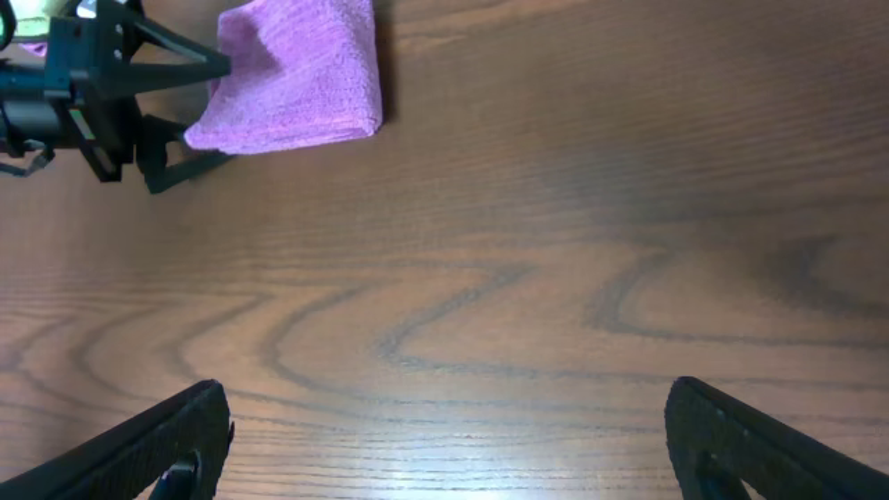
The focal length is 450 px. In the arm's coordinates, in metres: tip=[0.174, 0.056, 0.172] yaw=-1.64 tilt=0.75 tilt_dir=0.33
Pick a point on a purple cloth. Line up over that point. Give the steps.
Purple cloth: at (295, 99)
Going straight down, the gripper lands at: (548, 381)
Offset right in the image ~ -0.165 m
Offset up in the image ~ 0.195 m
Image right, in the arm's axes = (cos(yaw), sin(yaw)) = (cos(-1.64), sin(-1.64)) = (-0.069, -0.998)
Image up, in the arm's axes = (-sin(yaw), cos(yaw)) = (0.998, -0.069)
Move = offset right * image right + offset up * image up = -0.165 * (-0.069, -0.998) + 0.195 * (0.998, -0.069) = (0.206, 0.151) m
Target = tip + move = (0.174, 0.056) + (0.206, 0.151) = (0.380, 0.207) m
Distance to move = sqrt(0.206**2 + 0.151**2) = 0.255 m
Lined up already (within 0.02 m)? 0.255 >= 0.02, so no
